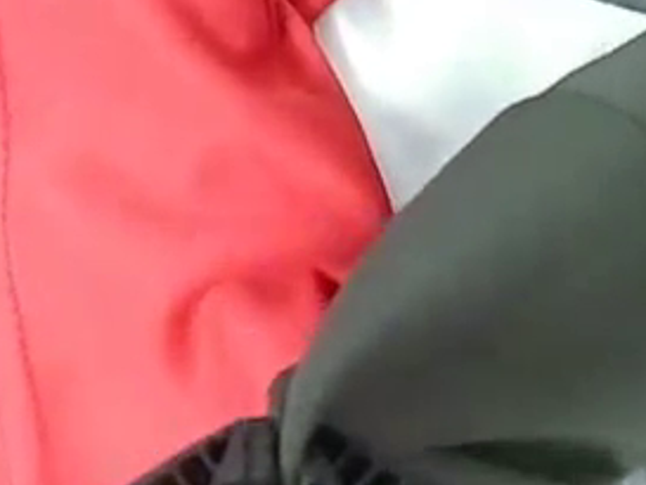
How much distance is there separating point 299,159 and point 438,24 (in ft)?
0.15

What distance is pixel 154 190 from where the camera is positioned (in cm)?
16.0

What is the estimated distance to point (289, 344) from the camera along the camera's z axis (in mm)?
163

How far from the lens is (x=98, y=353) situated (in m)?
0.16

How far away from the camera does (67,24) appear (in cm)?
15.5

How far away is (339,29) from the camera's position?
182mm

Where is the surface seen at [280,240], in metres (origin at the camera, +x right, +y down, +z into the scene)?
(-0.006, 0.000, 0.163)

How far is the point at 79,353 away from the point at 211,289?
0.02m

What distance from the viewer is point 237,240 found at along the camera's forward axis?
16.1 cm

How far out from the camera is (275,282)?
16.3cm

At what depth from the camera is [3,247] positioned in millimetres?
163

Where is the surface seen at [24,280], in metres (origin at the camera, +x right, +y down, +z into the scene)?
(-0.045, 0.006, 0.163)

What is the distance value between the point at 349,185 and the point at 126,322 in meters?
0.04

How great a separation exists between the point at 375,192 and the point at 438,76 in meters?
0.03

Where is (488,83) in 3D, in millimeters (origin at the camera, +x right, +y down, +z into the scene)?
(30, -29, 192)

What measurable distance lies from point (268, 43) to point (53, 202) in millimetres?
40

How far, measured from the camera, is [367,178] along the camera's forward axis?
16.9 cm
